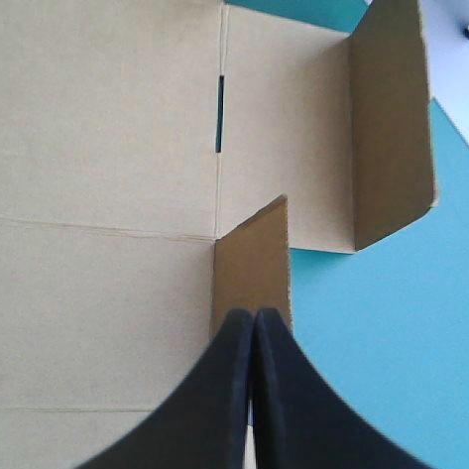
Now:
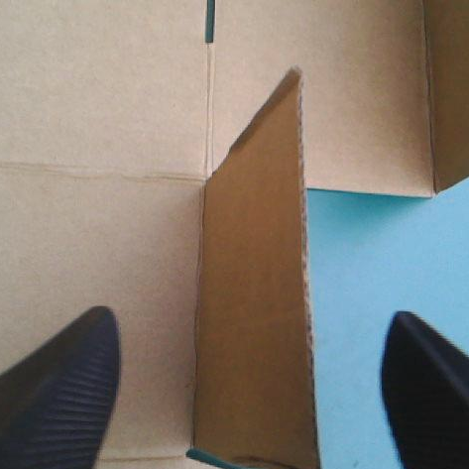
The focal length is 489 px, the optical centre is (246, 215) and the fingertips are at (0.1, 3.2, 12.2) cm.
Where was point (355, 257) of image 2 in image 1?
[305, 290]
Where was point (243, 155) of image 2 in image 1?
[248, 230]
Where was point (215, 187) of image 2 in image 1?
[224, 246]
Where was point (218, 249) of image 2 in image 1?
[228, 284]
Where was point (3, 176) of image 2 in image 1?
[91, 236]
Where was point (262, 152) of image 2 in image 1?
[262, 232]
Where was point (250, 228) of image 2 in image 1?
[254, 272]
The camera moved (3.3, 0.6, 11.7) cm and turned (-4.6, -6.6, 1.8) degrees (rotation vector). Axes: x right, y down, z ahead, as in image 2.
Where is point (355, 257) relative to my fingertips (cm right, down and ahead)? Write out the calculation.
Match in image 1: (305, 290)
Lens distortion: small
With the camera's turn undone = (305, 290) rotated by (4.6, 6.6, -1.8) degrees = (364, 249)
Parallax in x = 364 − 355 = 9 px, too small to triangulate
Estimated depth ≈ 20.6 cm
Right of the camera = (x − centre x) × depth ÷ focal length = (355 − 246) × 20.6 ÷ 489 = 4.6 cm
Down from the camera = (y − centre y) × depth ÷ focal length = (257 − 215) × 20.6 ÷ 489 = 1.8 cm
From the fingertips = (right, down, depth) − fingertips = (4.6, 1.8, 20.6) − (0.1, 3.2, 12.2) = (4.5, -1.4, 8.4) cm
Is that point where the fingertips would close? no
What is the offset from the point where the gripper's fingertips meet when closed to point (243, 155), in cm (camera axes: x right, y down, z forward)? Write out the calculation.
Match in image 1: (248, 230)
Lens distortion: small
With the camera's turn undone = (248, 230) rotated by (4.6, 6.6, -1.8) degrees = (305, 190)
Parallax in x = 305 − 243 = 62 px
Pixels from centre = 305 − 246 = 59 px
Depth = (focal length × move right − pixels from centre × move ahead) ÷ parallax = (489 × 3.3 − 59 × 11.7) ÷ 62 = (1613.7 − 690.3) ÷ 62 = 923.4 ÷ 62 = 14.9 cm
Right of the camera = (x − centre x) × depth ÷ focal length = (243 − 246) × 14.9 ÷ 489 = -0.1 cm
Down from the camera = (y − centre y) × depth ÷ focal length = (155 − 215) × 14.9 ÷ 489 = -1.8 cm
From the fingertips = (right, down, depth) − fingertips = (-0.1, -1.8, 14.9) − (0.1, 3.2, 12.2) = (-0.2, -5.0, 2.7) cm
Is that point where the fingertips would close? no
